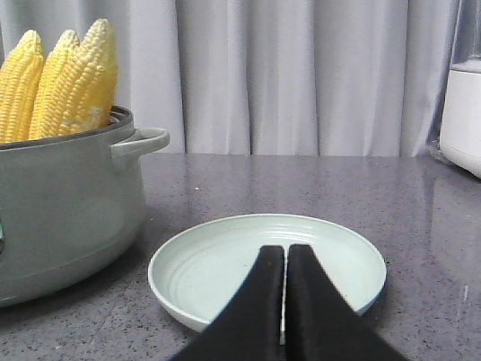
**Question:** In the camera image, which side of the corn, right or left, is the one nearer the gripper?
**Answer:** right

**Question:** Is nudging the corn to the right in the camera frame the way to close the gap between it and the gripper?
**Answer:** yes

